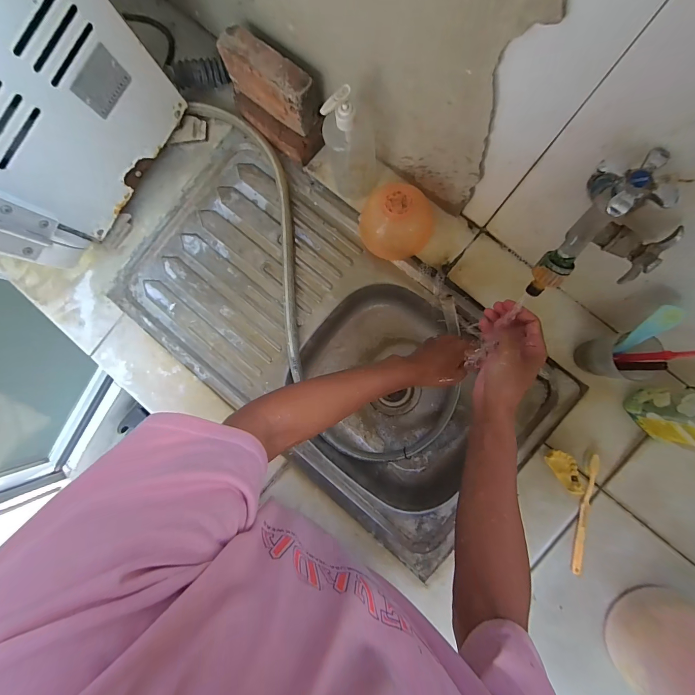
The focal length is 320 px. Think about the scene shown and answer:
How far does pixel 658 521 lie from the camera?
1.565 ft

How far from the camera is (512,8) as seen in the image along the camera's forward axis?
245 millimetres

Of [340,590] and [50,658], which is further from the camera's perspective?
[340,590]

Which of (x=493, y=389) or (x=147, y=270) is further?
(x=147, y=270)

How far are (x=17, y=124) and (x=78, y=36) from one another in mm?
128

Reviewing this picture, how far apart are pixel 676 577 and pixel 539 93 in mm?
683

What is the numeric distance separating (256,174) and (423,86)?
33.0 cm

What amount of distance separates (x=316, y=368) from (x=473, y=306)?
0.312 m

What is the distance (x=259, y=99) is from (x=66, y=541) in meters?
0.603

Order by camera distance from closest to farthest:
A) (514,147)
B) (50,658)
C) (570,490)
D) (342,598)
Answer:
(50,658) < (342,598) < (514,147) < (570,490)

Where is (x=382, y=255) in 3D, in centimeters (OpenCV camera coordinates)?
(5.9, -15.6, 53.8)

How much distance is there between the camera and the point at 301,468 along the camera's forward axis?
21.22 inches

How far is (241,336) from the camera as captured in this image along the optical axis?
565 mm

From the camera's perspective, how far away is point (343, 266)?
557 mm

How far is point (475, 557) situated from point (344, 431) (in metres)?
0.321

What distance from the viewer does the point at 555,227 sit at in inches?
16.04

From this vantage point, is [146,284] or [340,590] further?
[146,284]

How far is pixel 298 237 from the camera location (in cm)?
56.5

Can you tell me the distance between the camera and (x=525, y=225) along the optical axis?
0.449m

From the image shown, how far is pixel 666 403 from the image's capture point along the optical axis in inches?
16.92

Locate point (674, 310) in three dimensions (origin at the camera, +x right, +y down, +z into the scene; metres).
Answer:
(0.357, -0.040, 0.347)

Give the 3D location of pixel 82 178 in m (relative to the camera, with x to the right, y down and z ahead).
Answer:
(-0.396, -0.253, 0.476)

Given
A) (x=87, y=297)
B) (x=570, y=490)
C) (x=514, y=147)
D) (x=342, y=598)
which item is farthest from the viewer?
(x=87, y=297)
